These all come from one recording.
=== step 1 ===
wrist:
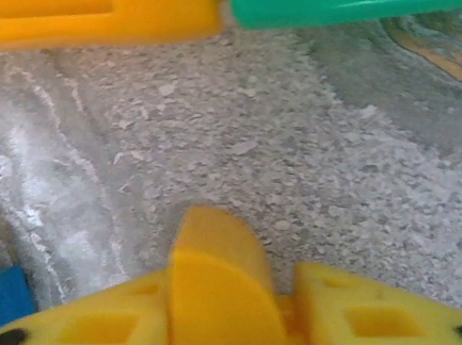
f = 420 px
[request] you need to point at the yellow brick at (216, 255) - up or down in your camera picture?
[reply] Up.
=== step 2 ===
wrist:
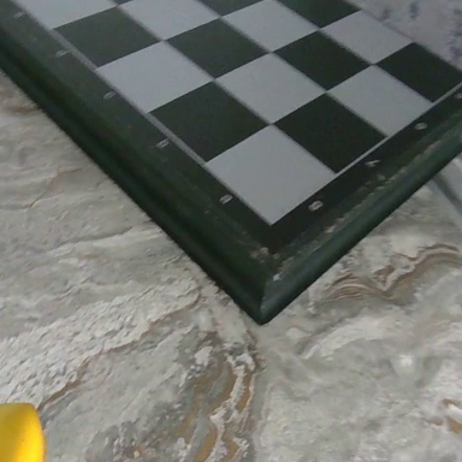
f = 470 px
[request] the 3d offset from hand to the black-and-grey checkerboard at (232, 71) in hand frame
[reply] Left by 1.9 cm, up by 5.1 cm, forward by 18.2 cm.
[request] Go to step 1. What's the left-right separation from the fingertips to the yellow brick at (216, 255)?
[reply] Left by 0.5 cm.
